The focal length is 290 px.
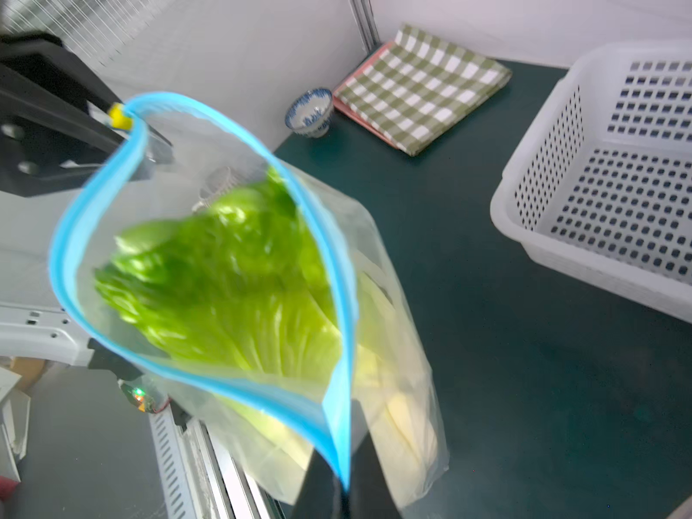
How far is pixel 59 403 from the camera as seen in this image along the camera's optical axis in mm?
595

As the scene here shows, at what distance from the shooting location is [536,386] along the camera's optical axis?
12.28 inches

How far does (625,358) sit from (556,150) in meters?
0.22

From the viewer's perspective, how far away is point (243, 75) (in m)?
0.64

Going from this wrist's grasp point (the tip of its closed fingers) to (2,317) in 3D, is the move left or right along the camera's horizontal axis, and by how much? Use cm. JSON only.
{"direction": "left", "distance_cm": 38.6}

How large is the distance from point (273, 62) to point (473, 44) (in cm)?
43.6

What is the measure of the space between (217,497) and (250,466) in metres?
0.06

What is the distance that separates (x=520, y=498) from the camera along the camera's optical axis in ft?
0.91

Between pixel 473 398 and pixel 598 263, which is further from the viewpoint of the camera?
pixel 473 398

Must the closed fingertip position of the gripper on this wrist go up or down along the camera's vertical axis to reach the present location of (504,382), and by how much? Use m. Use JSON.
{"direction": "down", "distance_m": 0.075}

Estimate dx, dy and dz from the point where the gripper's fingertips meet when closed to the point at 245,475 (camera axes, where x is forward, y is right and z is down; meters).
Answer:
(0.287, -0.130, 0.214)

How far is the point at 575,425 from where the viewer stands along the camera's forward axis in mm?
286

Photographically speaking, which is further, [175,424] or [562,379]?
[175,424]

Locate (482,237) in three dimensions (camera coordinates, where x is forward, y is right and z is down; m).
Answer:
(0.412, 0.190, -0.029)

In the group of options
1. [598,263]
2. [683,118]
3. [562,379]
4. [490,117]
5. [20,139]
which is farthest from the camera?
[490,117]

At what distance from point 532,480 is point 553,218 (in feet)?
0.92

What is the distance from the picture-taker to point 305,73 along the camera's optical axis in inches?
28.24

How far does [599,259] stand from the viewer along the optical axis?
25.6 cm

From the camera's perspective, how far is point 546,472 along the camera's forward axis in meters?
0.28

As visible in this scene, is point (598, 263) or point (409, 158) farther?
point (409, 158)

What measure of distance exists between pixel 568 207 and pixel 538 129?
11.7cm

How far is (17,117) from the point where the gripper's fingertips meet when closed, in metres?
0.22

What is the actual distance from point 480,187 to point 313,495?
0.47 metres

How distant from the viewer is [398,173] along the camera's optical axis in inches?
20.89

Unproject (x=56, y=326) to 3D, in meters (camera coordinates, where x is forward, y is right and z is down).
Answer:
(0.346, -0.351, 0.075)

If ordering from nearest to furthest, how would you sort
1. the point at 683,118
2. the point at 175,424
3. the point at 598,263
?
the point at 598,263 → the point at 683,118 → the point at 175,424

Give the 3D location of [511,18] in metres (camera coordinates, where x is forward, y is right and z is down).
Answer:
(0.513, 0.291, -0.398)
